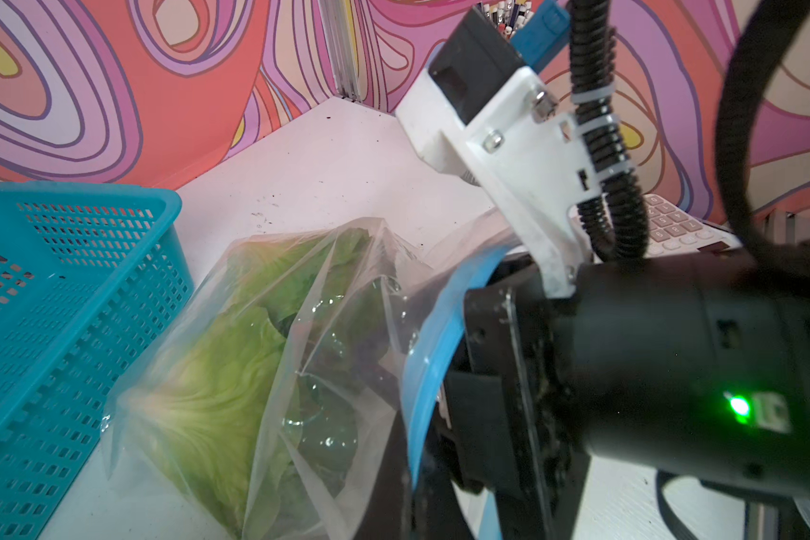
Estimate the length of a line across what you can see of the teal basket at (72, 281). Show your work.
Real span ~ 26.4 cm
Opposite edges: (71, 183), (71, 483)
Span in pixels = 483 - 183 = 300 px
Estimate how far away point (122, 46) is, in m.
0.420
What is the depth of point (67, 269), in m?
0.394
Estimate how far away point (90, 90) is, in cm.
41.1
